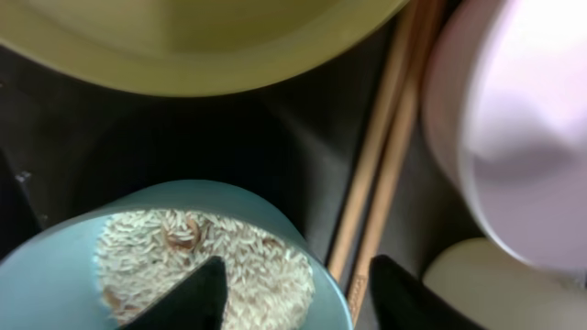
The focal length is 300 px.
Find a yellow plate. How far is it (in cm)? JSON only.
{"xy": [158, 47], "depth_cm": 10.4}
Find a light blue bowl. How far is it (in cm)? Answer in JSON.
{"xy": [49, 291], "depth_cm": 10.3}
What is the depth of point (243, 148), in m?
0.12
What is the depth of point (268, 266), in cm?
12.5
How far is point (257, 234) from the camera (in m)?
0.12
